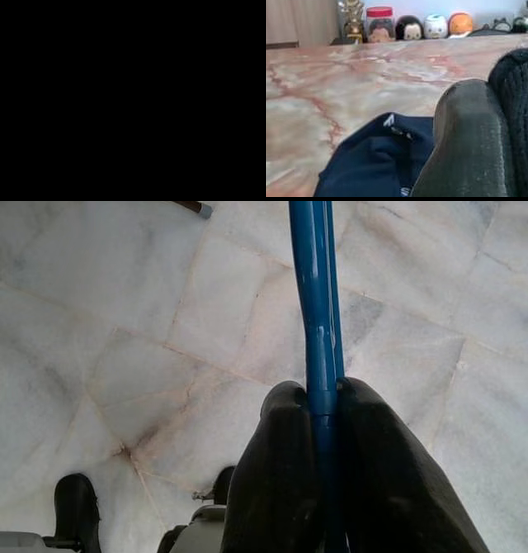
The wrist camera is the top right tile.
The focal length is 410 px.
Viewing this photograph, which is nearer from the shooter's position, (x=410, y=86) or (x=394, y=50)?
(x=410, y=86)

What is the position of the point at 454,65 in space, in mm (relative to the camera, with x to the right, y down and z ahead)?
(116, -67, 823)

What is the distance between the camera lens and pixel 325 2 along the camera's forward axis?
1420 millimetres

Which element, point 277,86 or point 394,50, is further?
point 394,50

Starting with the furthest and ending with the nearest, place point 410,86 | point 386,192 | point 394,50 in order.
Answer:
point 394,50 > point 410,86 > point 386,192

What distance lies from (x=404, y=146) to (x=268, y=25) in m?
0.794

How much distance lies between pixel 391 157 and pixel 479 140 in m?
0.353

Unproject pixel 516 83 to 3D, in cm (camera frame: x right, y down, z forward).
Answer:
(2.4, -0.3, 8.1)

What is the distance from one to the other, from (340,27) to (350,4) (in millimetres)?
114

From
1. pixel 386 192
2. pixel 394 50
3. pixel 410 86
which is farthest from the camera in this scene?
pixel 394 50

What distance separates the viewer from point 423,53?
91.3 centimetres

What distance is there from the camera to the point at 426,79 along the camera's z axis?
0.762 meters

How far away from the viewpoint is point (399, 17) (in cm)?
164.0

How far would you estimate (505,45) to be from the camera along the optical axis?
0.914 m

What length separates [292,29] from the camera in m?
1.112

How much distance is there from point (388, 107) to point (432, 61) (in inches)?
9.40

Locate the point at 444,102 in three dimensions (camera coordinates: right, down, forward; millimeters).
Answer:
(11, 1, 95)

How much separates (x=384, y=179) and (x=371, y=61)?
0.524 m

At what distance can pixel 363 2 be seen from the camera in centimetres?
163.9

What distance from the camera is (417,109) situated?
0.635 m

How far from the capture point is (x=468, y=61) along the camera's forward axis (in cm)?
83.5

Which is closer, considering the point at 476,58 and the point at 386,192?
the point at 386,192

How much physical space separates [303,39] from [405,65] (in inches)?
16.01
